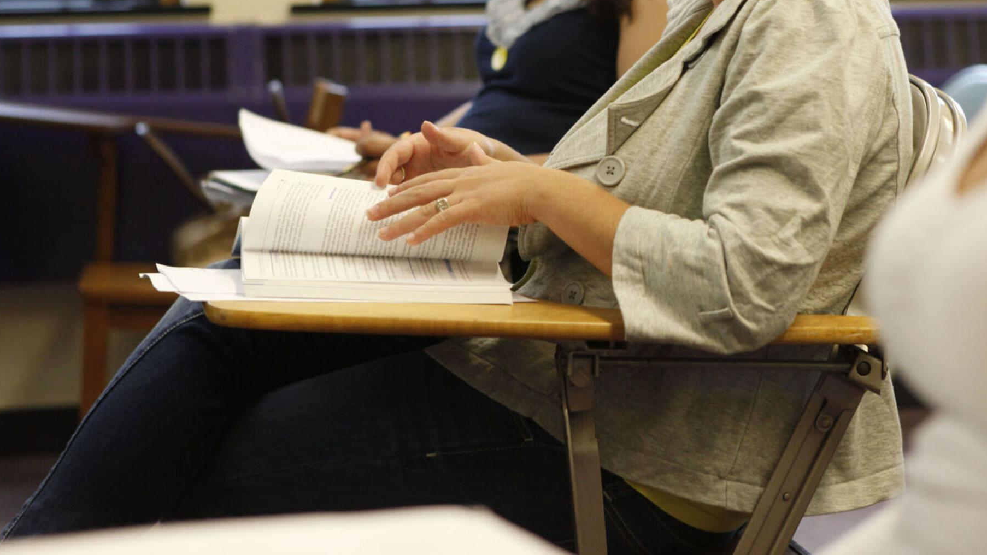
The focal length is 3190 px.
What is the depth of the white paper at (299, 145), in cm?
384.6
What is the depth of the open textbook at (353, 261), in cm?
315.3
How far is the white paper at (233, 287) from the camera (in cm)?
308.5
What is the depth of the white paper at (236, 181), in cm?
369.0
